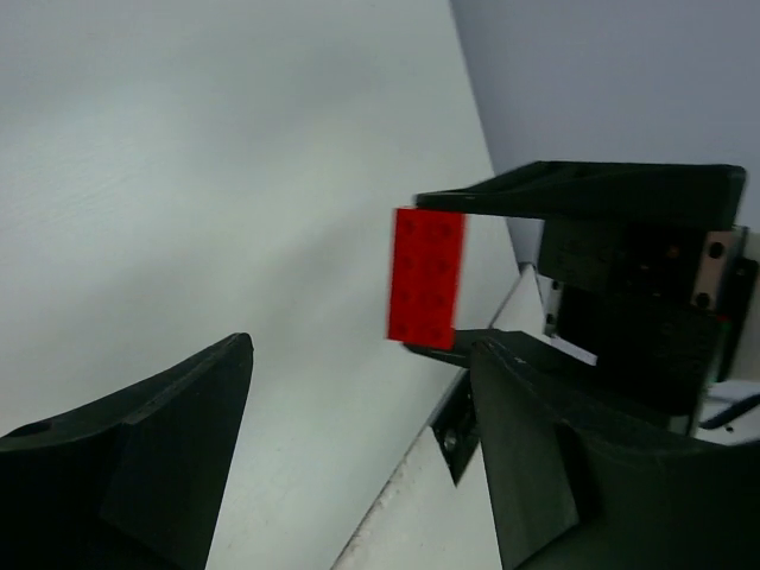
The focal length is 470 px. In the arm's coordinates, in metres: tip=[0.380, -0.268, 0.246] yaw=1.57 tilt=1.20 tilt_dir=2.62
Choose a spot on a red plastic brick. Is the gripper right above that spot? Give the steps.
Red plastic brick: at (429, 238)
Spot straight below the gripper: (89, 331)
Gap right in the picture ≈ 0.061 m
Gap up in the picture ≈ 0.044 m
Picture right, in the arm's axes = (cos(yaw), sin(yaw)) = (cos(1.57), sin(1.57)) = (0.001, 1.000)
Picture up, in the arm's axes = (-sin(yaw), cos(yaw)) = (-1.000, 0.001)
Move = gap right * picture right + gap up * picture up = 0.061 * (0.001, 1.000) + 0.044 * (-1.000, 0.001) = (-0.044, 0.061) m
New position = tip + move = (0.380, -0.268) + (-0.044, 0.061) = (0.336, -0.207) m
Distance to move = sqrt((-0.044)^2 + 0.061^2) = 0.075 m
Lined up (within 0.02 m)? 0.075 >= 0.02, so no
